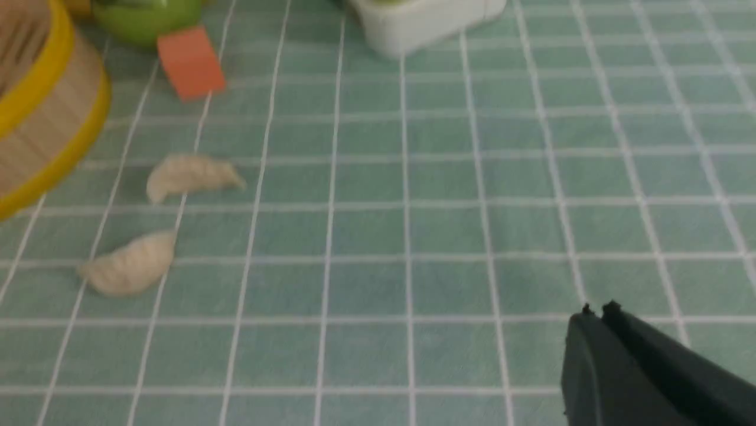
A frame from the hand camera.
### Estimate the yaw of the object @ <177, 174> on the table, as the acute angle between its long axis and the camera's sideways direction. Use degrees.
About 11 deg

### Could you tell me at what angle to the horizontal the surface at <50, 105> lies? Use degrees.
About 88 deg

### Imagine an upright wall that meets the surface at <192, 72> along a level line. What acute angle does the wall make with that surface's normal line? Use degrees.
About 86 deg

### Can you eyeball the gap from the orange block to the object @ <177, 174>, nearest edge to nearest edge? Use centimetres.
About 8 centimeters

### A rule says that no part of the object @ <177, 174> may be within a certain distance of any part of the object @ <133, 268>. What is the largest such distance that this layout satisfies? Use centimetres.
About 3 centimeters

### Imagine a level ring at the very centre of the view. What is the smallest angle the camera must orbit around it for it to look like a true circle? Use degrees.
About 34 deg

